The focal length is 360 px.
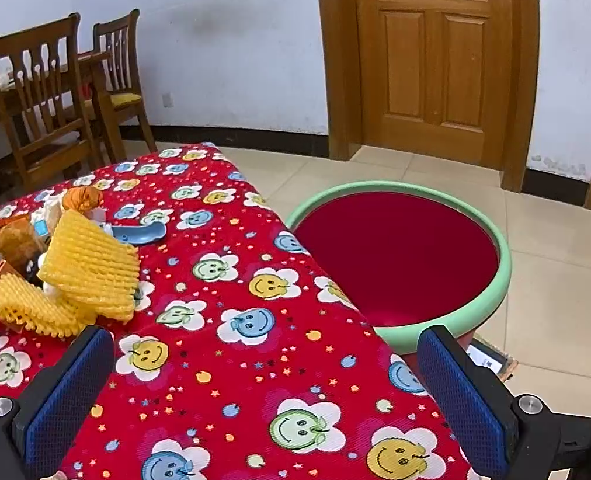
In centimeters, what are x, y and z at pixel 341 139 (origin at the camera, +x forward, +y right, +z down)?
(175.3, 23.4, -49.8)

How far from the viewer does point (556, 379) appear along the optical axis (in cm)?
69.1

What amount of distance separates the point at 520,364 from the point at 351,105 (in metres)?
1.392

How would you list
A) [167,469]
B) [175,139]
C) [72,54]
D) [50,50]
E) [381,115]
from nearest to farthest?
1. [167,469]
2. [50,50]
3. [72,54]
4. [381,115]
5. [175,139]

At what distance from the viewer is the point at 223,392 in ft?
0.640

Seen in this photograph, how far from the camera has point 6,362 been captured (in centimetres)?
19.9

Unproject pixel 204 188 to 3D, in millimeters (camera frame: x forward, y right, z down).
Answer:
(419, -108, -61)

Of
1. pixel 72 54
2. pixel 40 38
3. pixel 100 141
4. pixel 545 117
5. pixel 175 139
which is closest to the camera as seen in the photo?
pixel 40 38

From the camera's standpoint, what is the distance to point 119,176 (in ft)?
1.595

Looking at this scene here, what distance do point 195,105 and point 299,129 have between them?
0.712 m

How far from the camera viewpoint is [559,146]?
1235mm

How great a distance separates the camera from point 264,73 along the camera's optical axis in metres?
1.732

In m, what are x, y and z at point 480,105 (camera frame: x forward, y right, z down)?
(1.511, 0.914, -0.637)

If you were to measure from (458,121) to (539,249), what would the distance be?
0.808 metres

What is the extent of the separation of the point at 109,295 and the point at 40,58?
4.043ft

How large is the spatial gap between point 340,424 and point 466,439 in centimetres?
11.2

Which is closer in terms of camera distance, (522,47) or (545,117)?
(522,47)

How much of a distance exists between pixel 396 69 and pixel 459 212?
1510mm

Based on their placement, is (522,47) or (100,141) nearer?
(522,47)

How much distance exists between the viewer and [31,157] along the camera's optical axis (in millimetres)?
1068

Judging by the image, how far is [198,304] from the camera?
10.14 inches

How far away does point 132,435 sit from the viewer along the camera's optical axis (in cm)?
16.8

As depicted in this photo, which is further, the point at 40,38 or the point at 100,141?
the point at 100,141
